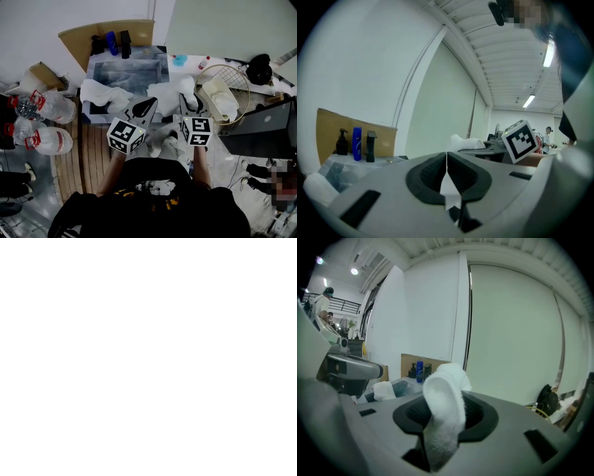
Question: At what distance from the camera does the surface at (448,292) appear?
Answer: It's roughly 554 millimeters from the lens.

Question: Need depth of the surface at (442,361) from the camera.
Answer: Estimated at 565 millimeters.

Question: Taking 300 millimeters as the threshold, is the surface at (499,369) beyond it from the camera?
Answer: Yes

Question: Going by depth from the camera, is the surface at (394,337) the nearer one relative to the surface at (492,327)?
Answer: No

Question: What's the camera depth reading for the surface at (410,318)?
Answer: Roughly 703 millimeters from the viewpoint.

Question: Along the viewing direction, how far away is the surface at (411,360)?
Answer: Estimated at 681 millimeters.

